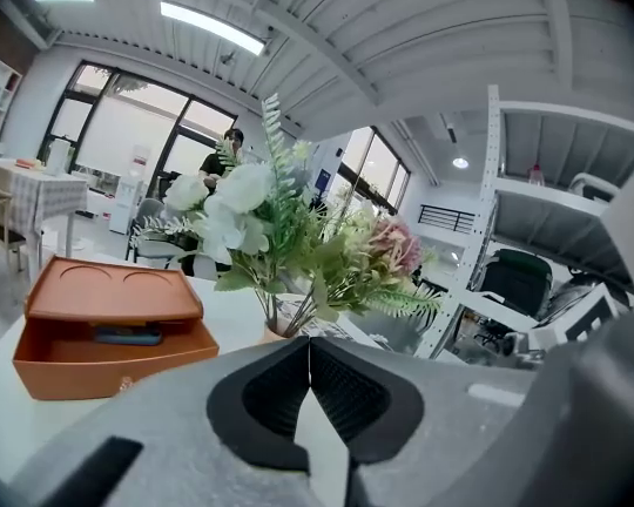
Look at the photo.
**Determine the distance from the point at [191, 178] to the point at [161, 218].
Options: 160 millimetres | 51 millimetres | 28 millimetres | 90 millimetres**
51 millimetres

**Measure the straight-line distance from the point at [398, 384] to the point at [331, 308].
Options: 131 millimetres | 81 millimetres**
131 millimetres

**I'd like the distance from the camera to the point at [269, 256].
Options: 228 millimetres | 142 millimetres**
142 millimetres

**What's the distance to the point at [161, 218] from the camera position?
Options: 224 millimetres | 129 millimetres | 678 millimetres | 389 millimetres**
129 millimetres

**Where along the depth axis is the point at [255, 222], counting from the camera?
Options: 119 millimetres | 204 millimetres**
119 millimetres

**Which is the more distant of the point at [255, 338] and the point at [191, 178]?
Options: the point at [255, 338] | the point at [191, 178]**
the point at [255, 338]

**Work out whether the point at [398, 384] or the point at [331, 308] is the more distant one.
Options: the point at [398, 384] | the point at [331, 308]**
the point at [331, 308]

